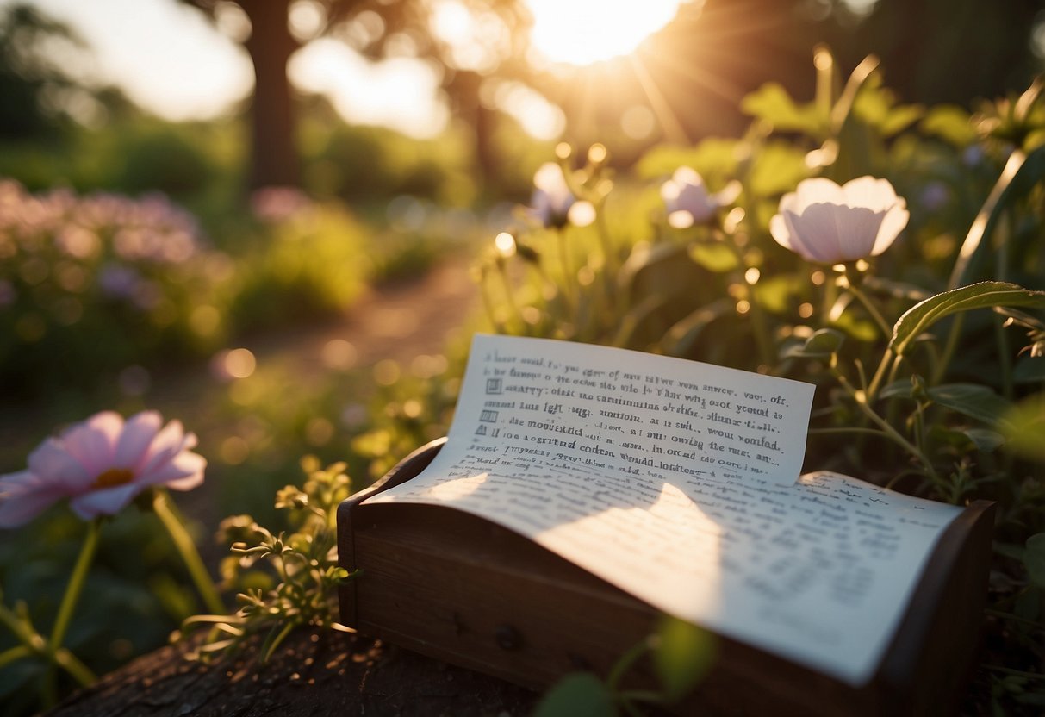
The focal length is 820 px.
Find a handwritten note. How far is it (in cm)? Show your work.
Location: (686, 495)
Opposite edges: (460, 398), (907, 590)
Size in the image = √((907 - 460)² + (590 - 398)²) = 486 px
Actual size ≈ 19.6 cm
Depth = focal length · actual size / size in the image = 820 · 19.6 / 486 = 33.1 cm
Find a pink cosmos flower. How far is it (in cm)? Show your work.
Location: (839, 220)
Opposite edges: (769, 226), (908, 212)
Size in the image = √((908 - 769)² + (226 - 212)²) = 140 px
Actual size ≈ 6.1 cm
Depth = focal length · actual size / size in the image = 820 · 6.1 / 140 = 35.7 cm
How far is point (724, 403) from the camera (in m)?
0.358
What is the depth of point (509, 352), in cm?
40.7
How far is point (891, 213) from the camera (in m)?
0.355
